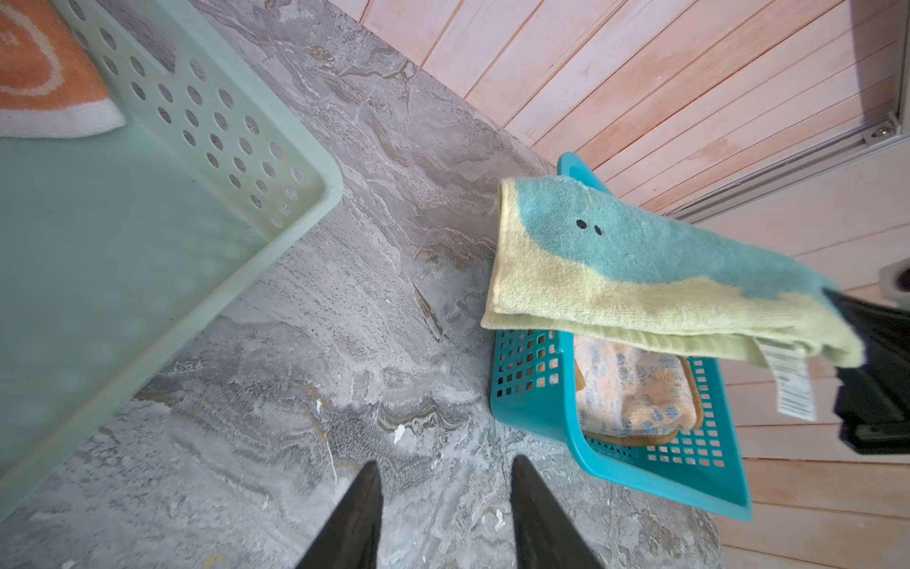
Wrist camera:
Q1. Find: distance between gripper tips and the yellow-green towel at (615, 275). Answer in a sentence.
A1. From the fingertips, the distance to the yellow-green towel at (615, 275) comes to 0.202 m.

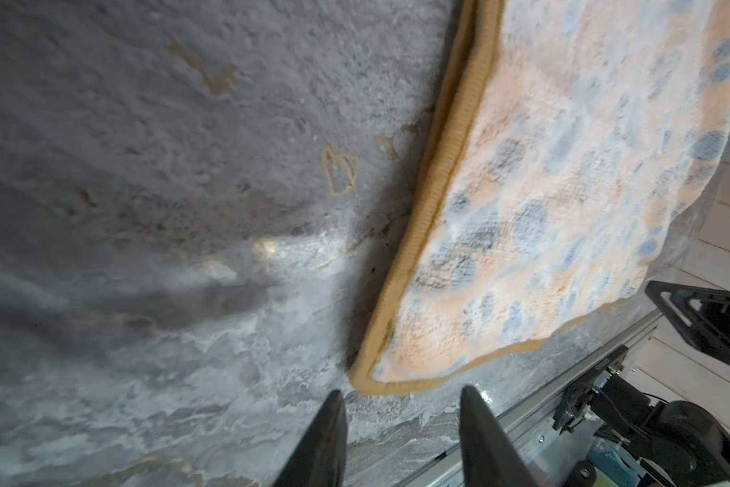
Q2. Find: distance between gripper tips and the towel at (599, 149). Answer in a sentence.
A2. From the fingertips, the distance to the towel at (599, 149) comes to 0.157 m.

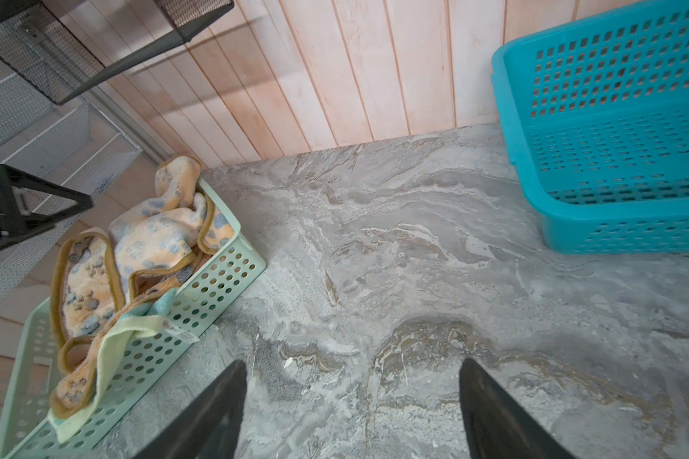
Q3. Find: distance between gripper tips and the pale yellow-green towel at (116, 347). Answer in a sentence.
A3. From the fingertips, the distance to the pale yellow-green towel at (116, 347) comes to 0.310 m.

